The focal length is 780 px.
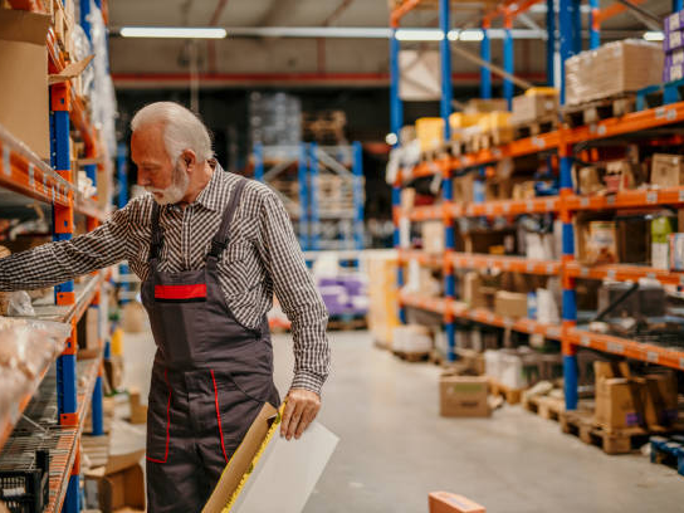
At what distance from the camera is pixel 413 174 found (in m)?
9.91

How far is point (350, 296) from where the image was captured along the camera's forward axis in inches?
498

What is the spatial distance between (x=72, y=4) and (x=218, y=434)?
266 centimetres

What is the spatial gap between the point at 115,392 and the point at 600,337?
13.7ft

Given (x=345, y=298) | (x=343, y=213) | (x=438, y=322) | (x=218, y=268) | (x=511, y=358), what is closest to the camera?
(x=218, y=268)

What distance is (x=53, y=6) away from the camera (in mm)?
3183

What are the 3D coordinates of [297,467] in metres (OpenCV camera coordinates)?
(-0.14, 0.65, 2.41)

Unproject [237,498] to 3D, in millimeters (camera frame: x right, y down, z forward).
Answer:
(-307, 707, 2286)

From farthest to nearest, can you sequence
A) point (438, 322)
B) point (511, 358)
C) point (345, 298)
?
point (345, 298)
point (438, 322)
point (511, 358)

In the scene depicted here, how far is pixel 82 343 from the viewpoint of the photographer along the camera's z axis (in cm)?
491

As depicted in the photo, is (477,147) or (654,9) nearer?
(477,147)

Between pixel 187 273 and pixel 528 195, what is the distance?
516 centimetres

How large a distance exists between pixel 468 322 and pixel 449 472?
4509 mm

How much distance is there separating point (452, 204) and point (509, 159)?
46.1 inches

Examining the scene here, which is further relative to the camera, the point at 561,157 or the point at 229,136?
the point at 229,136

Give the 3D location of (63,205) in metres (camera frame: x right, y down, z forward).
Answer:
(-1.16, -0.21, 3.24)

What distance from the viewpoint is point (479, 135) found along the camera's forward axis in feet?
25.4

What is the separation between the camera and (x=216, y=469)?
261cm

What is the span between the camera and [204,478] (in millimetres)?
2666

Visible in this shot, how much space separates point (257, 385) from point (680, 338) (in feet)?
13.4

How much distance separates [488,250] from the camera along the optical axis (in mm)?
8459

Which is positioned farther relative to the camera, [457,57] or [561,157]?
[457,57]

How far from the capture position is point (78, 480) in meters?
3.43
